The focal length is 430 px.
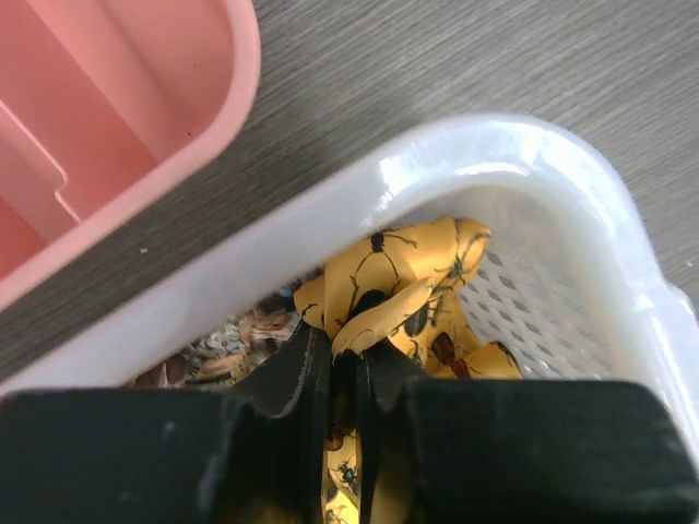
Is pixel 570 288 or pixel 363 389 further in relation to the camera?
pixel 570 288

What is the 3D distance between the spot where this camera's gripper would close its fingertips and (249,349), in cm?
4.0

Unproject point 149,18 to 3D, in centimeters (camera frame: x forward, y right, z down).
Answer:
(15.4, -7.3, -8.9)

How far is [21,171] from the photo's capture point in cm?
16.8

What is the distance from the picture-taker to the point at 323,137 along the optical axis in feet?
0.585

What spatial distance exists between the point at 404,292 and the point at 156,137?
0.121 meters

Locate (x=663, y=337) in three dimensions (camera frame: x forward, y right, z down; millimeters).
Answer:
(90, 66, 16)

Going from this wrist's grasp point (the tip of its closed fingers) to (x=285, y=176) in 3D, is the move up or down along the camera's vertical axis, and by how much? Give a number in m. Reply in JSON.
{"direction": "up", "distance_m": 0.056}

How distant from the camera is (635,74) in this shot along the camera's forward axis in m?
0.184

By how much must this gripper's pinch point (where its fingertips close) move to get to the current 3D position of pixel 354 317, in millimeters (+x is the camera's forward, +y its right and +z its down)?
(-37, 4, -4)

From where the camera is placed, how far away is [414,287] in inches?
4.37

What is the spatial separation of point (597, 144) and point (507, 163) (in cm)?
14.2

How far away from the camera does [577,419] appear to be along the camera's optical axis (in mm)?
32

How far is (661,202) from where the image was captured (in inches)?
8.07

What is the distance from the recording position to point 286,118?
0.174 m

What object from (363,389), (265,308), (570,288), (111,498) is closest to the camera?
(111,498)

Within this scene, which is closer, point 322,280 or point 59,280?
point 322,280

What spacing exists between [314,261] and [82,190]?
0.071 m

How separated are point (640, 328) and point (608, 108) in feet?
0.453

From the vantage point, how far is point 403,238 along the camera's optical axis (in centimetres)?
11.5

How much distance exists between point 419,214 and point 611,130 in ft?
0.423

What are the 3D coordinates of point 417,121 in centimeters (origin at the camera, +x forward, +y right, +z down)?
(18.0, 2.8, -6.0)

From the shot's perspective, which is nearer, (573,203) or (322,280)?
(573,203)

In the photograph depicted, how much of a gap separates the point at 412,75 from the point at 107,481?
6.95 inches

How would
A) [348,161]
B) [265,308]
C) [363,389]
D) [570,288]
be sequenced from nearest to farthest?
[363,389] < [570,288] < [265,308] < [348,161]

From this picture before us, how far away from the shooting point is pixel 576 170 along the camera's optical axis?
82mm

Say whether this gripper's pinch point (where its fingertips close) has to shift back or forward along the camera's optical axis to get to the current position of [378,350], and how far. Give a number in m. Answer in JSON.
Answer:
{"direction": "back", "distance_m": 0.049}
